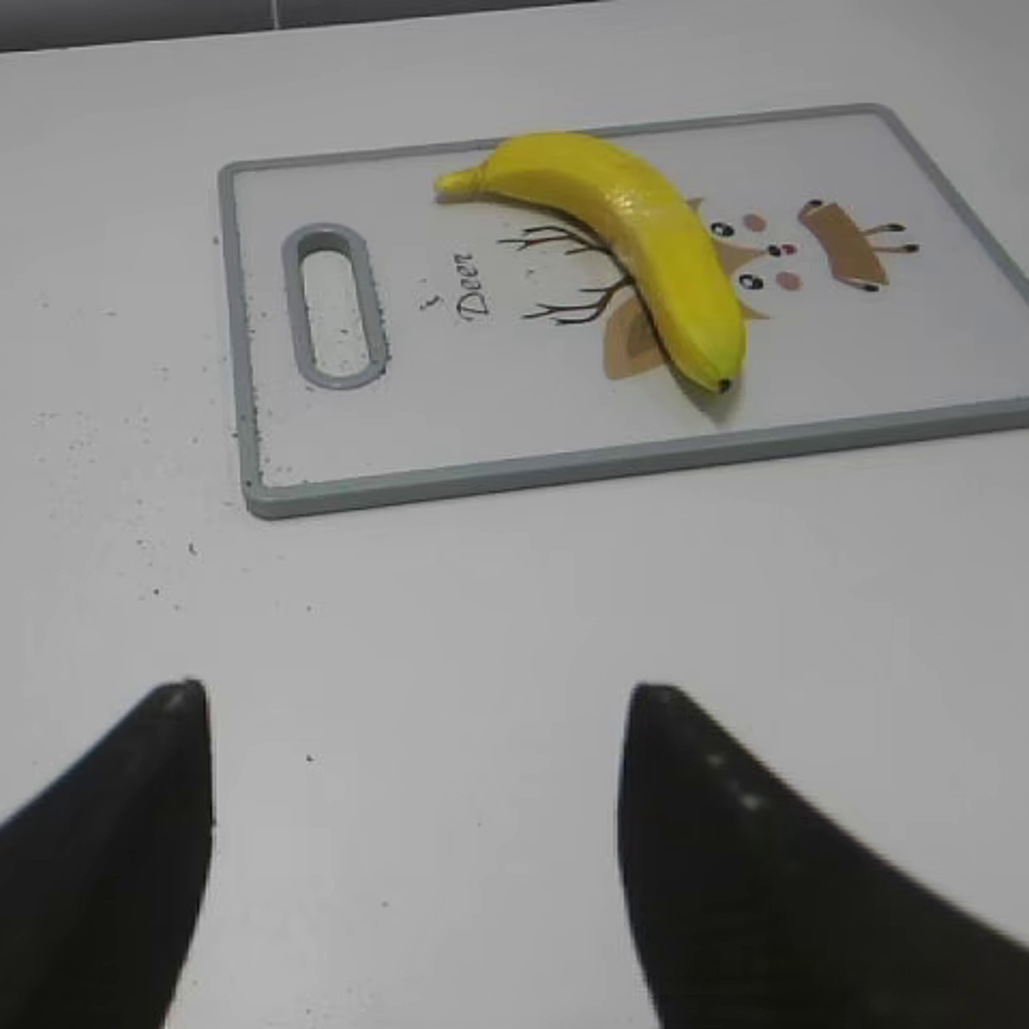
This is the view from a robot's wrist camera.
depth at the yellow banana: 42.7 centimetres
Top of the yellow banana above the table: 3.7 centimetres
